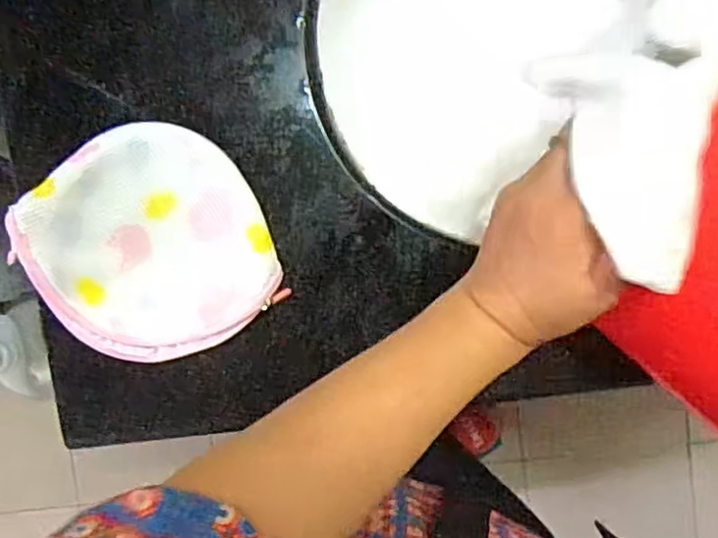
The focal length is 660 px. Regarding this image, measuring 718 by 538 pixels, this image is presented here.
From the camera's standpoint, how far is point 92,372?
540 mm

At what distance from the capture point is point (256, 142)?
517 mm

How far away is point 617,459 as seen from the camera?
1.330 metres

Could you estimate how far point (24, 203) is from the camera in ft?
1.488

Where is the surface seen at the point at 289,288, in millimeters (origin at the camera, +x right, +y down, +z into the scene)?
(-56, 15, 519)

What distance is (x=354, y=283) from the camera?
53.7cm

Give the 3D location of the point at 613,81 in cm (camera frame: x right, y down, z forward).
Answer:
(11.4, -8.5, 32.5)

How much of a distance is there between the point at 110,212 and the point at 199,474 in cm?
25.5

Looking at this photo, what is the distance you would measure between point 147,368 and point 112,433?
0.067m

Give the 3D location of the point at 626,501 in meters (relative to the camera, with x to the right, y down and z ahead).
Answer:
(0.517, 0.457, 1.335)

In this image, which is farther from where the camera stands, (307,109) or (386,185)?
(386,185)

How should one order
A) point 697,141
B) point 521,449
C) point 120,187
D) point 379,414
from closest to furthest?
point 697,141
point 379,414
point 120,187
point 521,449

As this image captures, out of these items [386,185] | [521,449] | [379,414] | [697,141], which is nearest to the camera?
[697,141]

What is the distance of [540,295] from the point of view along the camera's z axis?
350 mm

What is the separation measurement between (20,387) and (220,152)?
816 millimetres

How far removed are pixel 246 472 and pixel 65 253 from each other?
0.846 ft

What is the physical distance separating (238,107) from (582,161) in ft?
0.939

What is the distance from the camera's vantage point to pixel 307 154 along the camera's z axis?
0.524 m

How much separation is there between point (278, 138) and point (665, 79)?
28.7 centimetres

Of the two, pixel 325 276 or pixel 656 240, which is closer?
pixel 656 240

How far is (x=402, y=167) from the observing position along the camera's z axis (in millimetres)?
757

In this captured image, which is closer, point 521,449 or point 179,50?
point 179,50

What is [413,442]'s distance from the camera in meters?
0.351
